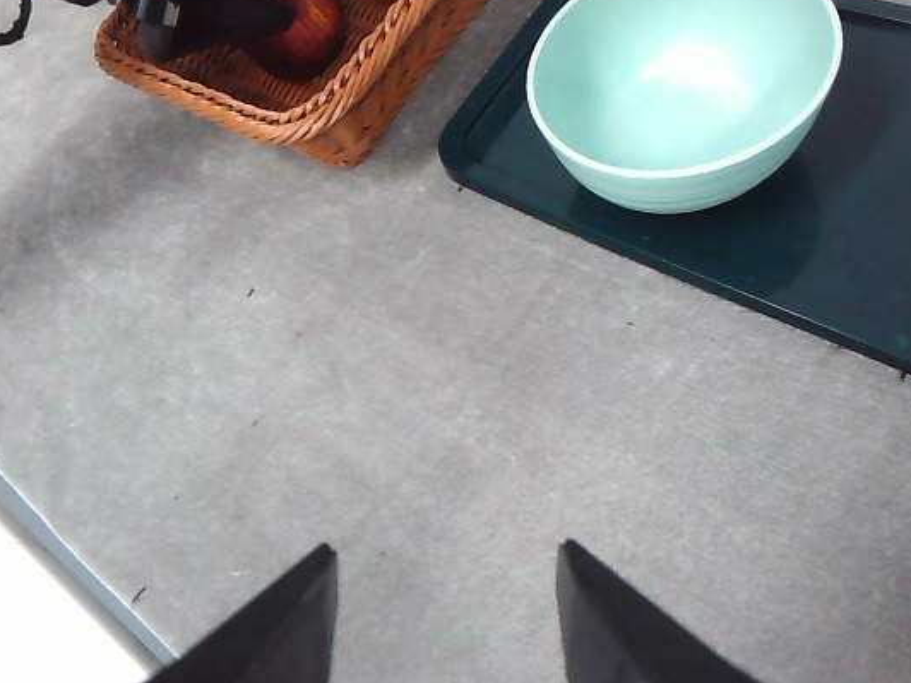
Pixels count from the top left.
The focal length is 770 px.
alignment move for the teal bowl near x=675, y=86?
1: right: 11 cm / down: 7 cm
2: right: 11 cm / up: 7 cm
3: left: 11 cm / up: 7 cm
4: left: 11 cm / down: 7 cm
2
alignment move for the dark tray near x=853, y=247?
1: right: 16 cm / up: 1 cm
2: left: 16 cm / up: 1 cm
1
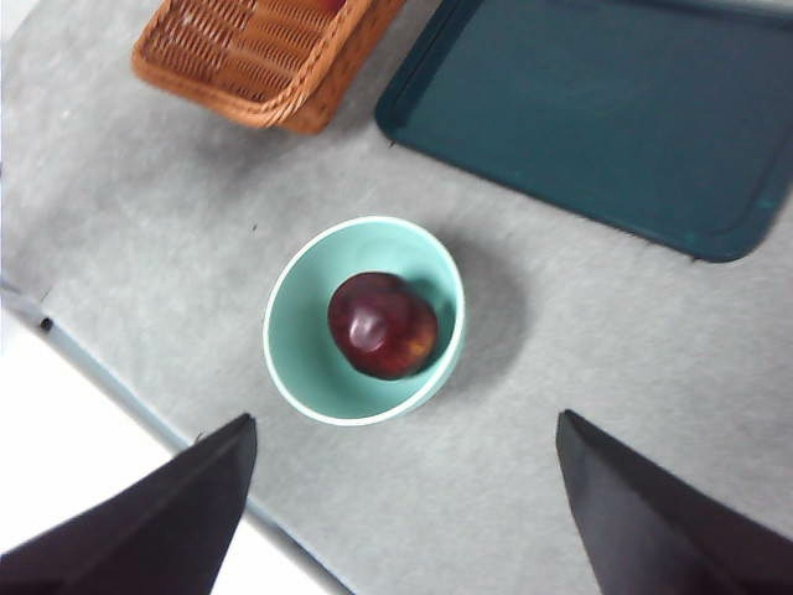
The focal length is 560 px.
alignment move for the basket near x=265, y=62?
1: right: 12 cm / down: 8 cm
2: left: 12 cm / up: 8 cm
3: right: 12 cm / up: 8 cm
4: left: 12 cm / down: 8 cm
2
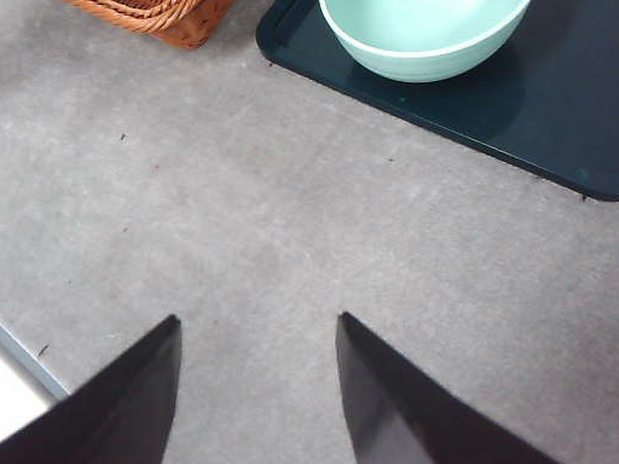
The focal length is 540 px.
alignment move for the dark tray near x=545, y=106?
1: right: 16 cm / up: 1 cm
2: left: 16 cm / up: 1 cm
1
